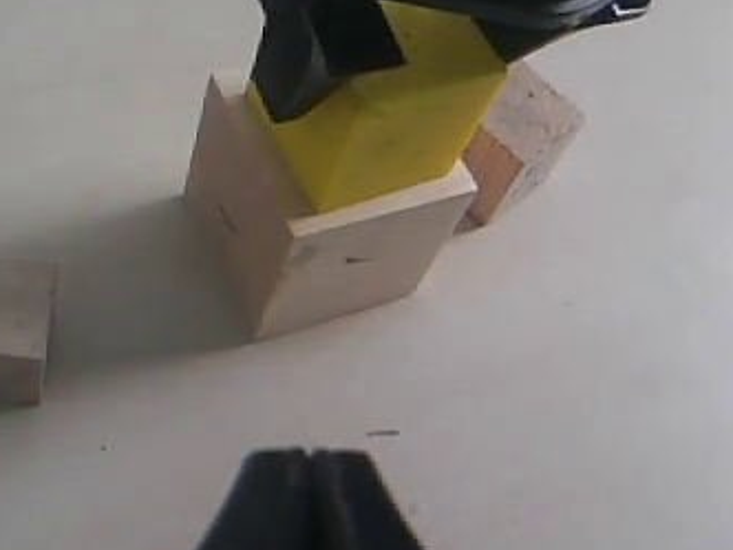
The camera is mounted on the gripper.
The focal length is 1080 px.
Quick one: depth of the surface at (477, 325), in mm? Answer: Its depth is about 477 mm.
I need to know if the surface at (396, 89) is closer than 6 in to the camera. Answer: no
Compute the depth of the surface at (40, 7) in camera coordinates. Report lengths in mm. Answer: The camera is 506 mm from the surface at (40, 7).
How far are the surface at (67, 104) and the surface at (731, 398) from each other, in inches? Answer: It comes to 12.7 in.
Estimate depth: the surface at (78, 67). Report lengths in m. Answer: It's about 0.493 m away.
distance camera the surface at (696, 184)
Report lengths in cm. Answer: Maybe 56.0 cm.
